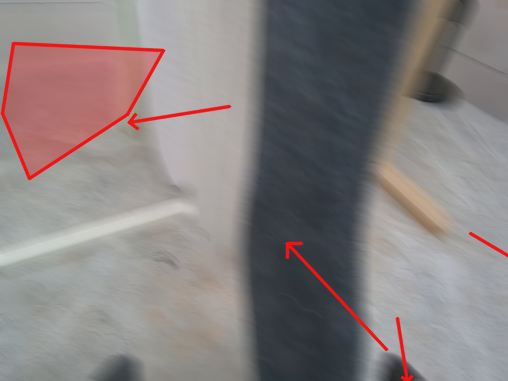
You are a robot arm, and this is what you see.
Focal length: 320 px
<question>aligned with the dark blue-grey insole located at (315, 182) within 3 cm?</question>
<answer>No.</answer>
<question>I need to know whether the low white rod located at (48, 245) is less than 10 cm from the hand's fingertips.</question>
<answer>No.</answer>
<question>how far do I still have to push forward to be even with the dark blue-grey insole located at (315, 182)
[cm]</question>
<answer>3.4</answer>
